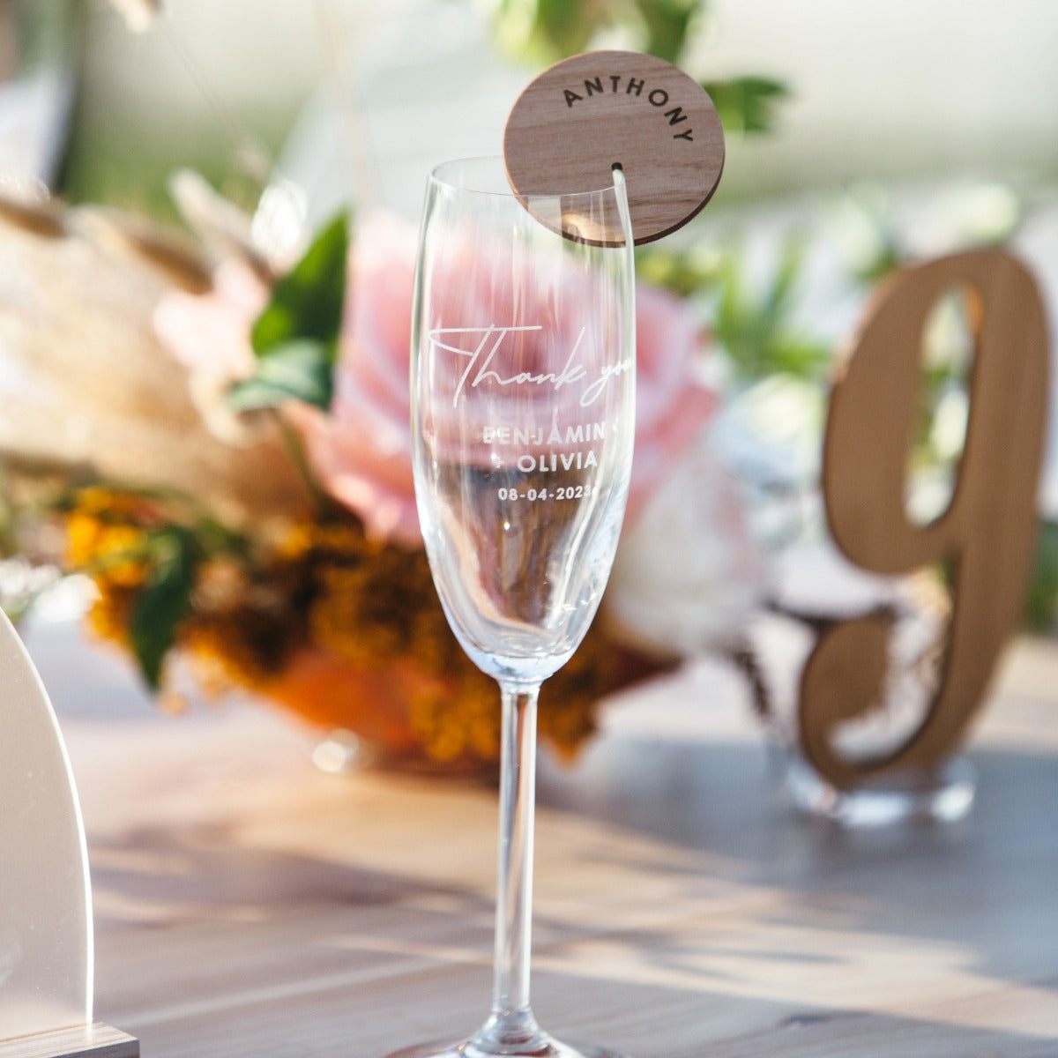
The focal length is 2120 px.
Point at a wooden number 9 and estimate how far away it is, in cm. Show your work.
Position in the image: (964, 525)
Edge pixels: (875, 774), (977, 254)
Span in the image = √((977 - 875)² + (774 - 254)²) = 530 px
Real span ≈ 18.6 cm
Depth = focal length × real span / span in the image = 2120 × 18.6 / 530 = 74.4 cm
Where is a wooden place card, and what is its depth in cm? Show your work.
Position in the image: (618, 136)
Edge pixels: (512, 112), (721, 160)
Span in the image = √((721 - 512)² + (160 - 112)²) = 214 px
Real span ≈ 5.1 cm
Depth = focal length × real span / span in the image = 2120 × 5.1 / 214 = 50.5 cm
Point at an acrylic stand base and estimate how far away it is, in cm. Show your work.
Position in the image: (885, 797)
Edge pixels: (790, 794), (972, 797)
Span in the image = √((972 - 790)² + (797 - 794)²) = 182 px
Real span ≈ 6.3 cm
Depth = focal length × real span / span in the image = 2120 × 6.3 / 182 = 73.4 cm
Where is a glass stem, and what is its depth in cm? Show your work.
Position in the image: (515, 871)
Edge pixels: (515, 1052), (518, 687)
Span in the image = √((518 - 515)² + (1052 - 687)²) = 365 px
Real span ≈ 8.6 cm
Depth = focal length × real span / span in the image = 2120 × 8.6 / 365 = 50.0 cm
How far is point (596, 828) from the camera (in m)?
0.71
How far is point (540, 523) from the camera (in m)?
0.48
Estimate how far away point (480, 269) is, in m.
0.48
